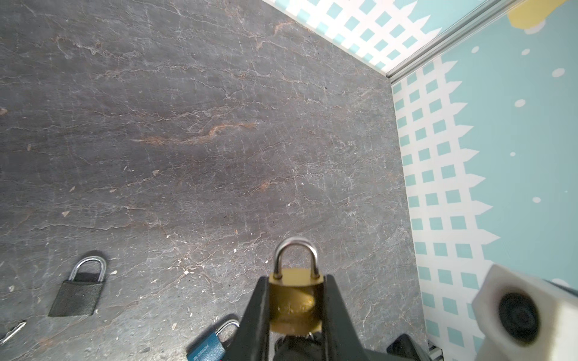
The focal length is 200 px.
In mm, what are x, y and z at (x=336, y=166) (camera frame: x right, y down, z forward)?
(96, -16, 438)

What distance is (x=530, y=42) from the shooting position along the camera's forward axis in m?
0.423

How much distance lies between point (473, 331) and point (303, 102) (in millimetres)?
594

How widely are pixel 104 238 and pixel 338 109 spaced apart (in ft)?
1.514

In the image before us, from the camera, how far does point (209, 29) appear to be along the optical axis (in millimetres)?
346

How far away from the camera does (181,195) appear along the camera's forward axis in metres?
0.271

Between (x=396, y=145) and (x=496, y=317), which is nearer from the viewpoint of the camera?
(x=496, y=317)

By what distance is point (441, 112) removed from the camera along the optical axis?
0.554 meters

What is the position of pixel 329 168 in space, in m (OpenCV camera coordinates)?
(0.078, -0.012, 0.426)

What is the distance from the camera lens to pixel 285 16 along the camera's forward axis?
1.491 feet

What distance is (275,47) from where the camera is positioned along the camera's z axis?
1.367 ft

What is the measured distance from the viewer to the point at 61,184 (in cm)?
21.5

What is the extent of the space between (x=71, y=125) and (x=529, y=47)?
31.52 inches

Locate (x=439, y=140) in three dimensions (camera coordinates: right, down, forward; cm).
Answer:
(40.0, -8.5, 54.9)

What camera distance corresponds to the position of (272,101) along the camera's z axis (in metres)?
0.384

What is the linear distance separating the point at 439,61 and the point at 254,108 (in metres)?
0.567

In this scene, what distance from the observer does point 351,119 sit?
19.68 inches

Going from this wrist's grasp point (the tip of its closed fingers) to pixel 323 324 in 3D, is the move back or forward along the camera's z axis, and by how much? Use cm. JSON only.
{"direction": "back", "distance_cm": 2.3}

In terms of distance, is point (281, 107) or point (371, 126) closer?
point (281, 107)

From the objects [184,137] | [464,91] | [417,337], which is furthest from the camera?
[464,91]

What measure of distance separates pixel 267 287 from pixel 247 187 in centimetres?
24.7

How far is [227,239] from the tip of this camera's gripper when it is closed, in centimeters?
21.9

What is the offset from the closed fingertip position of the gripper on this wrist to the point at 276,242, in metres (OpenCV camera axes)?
(-0.026, 0.053, 0.233)

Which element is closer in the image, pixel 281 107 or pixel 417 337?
pixel 281 107

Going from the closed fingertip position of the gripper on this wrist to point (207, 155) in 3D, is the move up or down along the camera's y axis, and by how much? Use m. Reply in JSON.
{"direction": "up", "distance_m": 0.077}

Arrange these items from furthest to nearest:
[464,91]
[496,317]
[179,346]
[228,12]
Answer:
1. [464,91]
2. [228,12]
3. [179,346]
4. [496,317]

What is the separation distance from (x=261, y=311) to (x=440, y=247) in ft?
1.979
